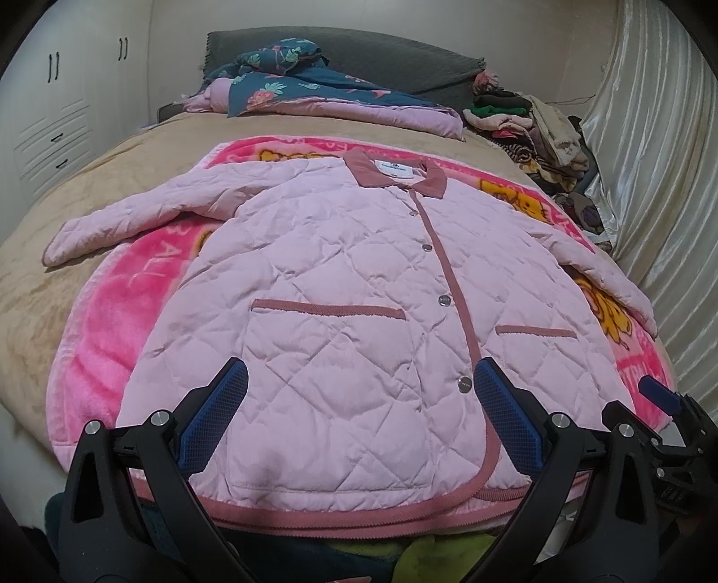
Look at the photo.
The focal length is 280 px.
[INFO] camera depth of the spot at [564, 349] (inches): 10.2
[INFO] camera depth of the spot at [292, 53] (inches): 41.5
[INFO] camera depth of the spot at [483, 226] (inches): 17.7
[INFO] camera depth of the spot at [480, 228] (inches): 17.6
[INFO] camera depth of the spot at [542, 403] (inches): 8.1
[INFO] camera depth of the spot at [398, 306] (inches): 10.7
